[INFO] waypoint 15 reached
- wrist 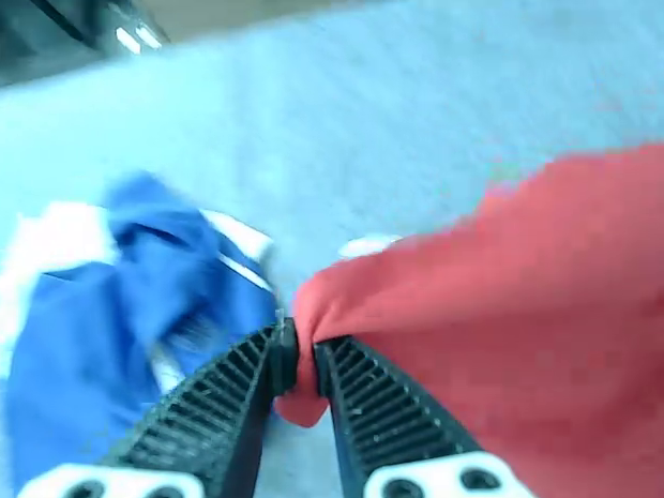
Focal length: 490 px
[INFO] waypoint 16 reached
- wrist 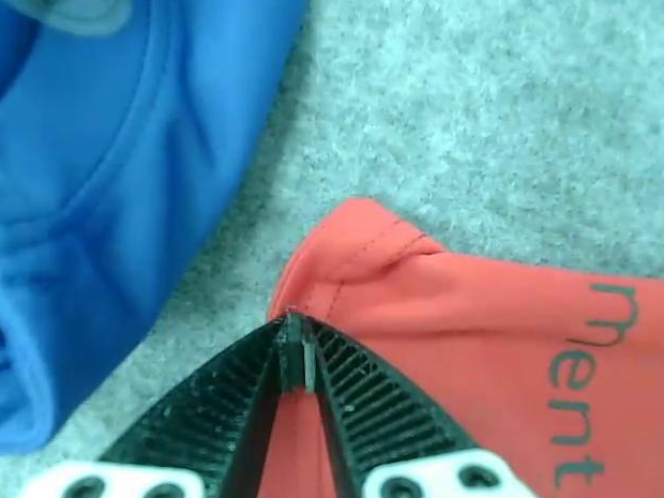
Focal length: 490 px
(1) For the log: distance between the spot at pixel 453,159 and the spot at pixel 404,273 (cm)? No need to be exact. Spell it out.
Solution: Three centimetres
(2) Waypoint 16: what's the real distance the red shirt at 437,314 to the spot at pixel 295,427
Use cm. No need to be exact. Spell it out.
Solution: Five centimetres
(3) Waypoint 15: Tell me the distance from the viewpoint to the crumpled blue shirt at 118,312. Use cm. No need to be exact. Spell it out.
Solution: Thirty-three centimetres
